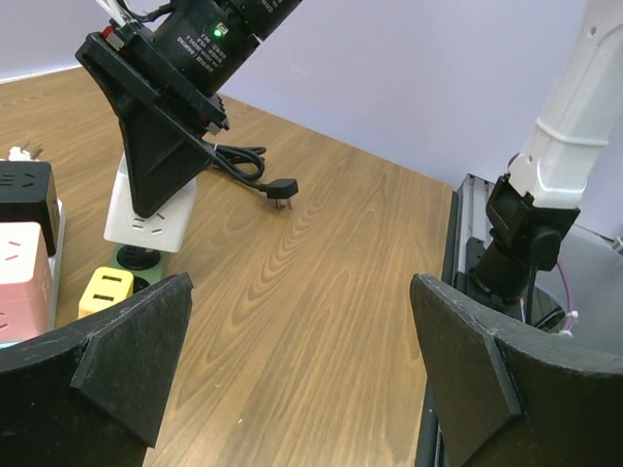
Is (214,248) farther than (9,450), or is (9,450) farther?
(214,248)

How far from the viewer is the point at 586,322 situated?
1.682 feet

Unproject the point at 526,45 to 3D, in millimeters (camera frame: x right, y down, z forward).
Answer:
(338, -294, 627)

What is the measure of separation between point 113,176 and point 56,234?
0.169 m

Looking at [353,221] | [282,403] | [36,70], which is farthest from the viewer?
[36,70]

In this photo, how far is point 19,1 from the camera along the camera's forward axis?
0.615 meters

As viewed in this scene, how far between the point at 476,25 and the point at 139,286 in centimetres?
62.6

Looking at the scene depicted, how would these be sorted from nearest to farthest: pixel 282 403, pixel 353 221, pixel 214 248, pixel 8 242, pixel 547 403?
pixel 547 403, pixel 8 242, pixel 282 403, pixel 214 248, pixel 353 221

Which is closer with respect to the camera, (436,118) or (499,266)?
(499,266)

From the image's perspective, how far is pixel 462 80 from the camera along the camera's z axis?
0.681m

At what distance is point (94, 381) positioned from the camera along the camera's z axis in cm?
8.5

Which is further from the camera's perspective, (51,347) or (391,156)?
(391,156)

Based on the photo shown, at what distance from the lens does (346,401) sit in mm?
341

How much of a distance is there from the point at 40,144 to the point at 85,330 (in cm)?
53.7

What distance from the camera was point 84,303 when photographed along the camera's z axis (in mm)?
257

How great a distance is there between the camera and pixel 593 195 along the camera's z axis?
687 mm

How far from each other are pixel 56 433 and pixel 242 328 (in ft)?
1.005

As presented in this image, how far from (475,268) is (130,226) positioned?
402 mm

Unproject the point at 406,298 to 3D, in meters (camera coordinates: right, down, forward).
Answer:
(0.110, 0.075, 0.465)

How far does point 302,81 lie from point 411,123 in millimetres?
222

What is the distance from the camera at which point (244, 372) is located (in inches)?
13.33

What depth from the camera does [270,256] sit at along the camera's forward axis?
0.461m

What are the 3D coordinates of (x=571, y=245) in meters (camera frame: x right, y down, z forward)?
(0.442, 0.020, 0.674)
